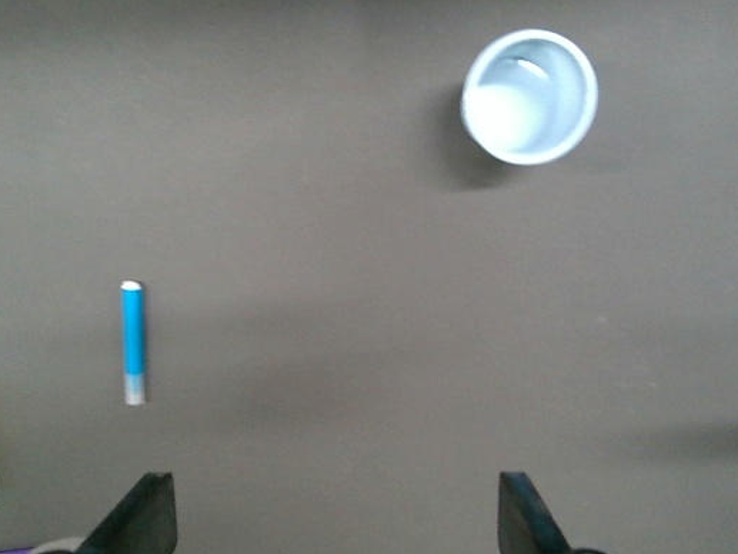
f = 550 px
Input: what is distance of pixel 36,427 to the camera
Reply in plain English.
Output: Approximately 59.6 centimeters.
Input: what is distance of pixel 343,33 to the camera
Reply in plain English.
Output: Approximately 48.8 centimeters.
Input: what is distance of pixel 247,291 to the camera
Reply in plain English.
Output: Approximately 54.5 centimeters.
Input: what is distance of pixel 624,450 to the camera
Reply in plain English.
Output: Approximately 55.6 centimeters.
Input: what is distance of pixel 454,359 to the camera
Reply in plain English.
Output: Approximately 54.6 centimeters.
